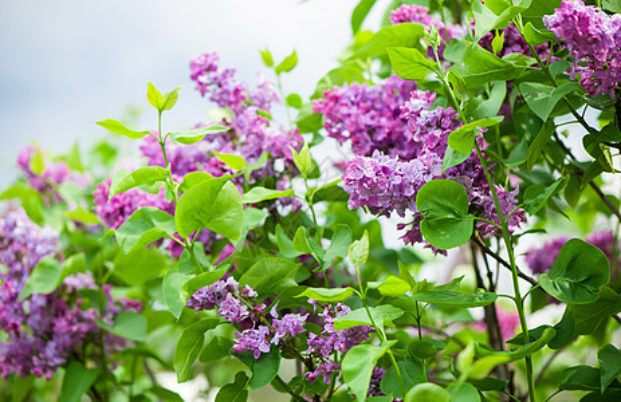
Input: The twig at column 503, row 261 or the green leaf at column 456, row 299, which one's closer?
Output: green leaf
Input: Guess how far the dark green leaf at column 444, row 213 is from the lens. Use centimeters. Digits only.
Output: 86.7
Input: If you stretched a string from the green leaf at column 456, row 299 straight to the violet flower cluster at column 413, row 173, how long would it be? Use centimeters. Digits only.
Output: 12.5
